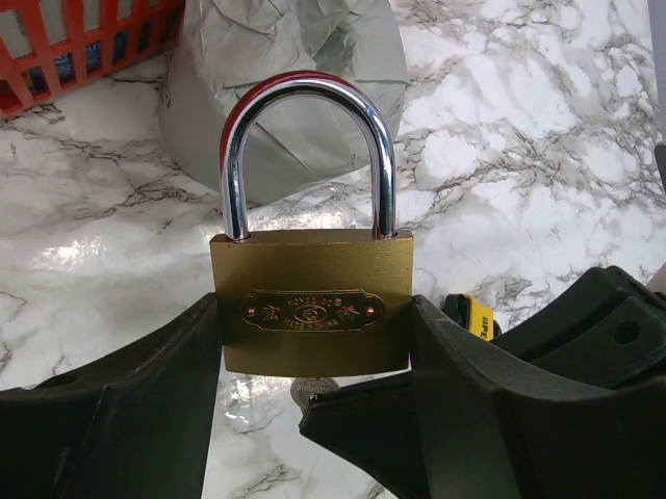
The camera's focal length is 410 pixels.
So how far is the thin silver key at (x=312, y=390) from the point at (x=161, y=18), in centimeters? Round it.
19 centimeters
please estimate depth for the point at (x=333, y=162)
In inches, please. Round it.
7 inches
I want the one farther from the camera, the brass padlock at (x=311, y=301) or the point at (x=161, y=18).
the point at (x=161, y=18)
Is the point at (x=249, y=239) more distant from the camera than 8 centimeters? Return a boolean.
true
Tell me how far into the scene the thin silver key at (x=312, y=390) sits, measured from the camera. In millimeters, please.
163 millimeters
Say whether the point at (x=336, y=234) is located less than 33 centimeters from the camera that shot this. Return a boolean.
true
